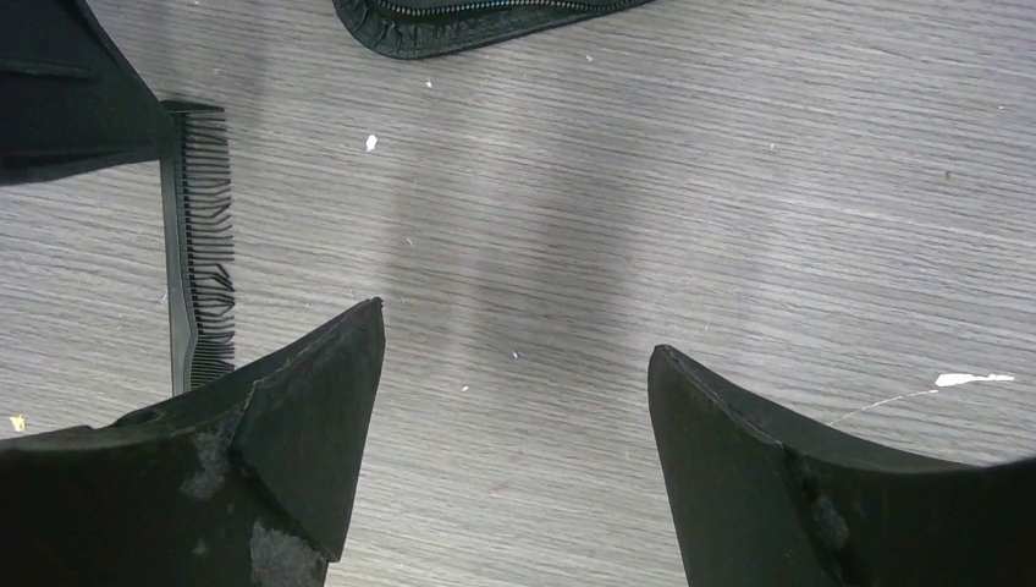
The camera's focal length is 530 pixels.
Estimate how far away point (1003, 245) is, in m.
0.183
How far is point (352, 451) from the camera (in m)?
0.126
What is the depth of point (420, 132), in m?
0.188
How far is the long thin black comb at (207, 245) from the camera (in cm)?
20.9
